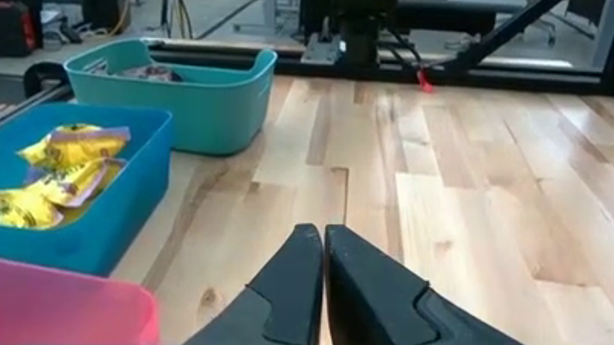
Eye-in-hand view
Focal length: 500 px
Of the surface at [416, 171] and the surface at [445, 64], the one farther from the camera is the surface at [445, 64].
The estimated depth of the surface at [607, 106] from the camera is 0.67 m.
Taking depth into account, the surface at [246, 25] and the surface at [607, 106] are 3.88 m apart.
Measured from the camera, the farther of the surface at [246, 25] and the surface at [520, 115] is the surface at [246, 25].
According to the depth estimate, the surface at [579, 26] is 4.35 m from the camera.
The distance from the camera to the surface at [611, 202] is 0.45 m.
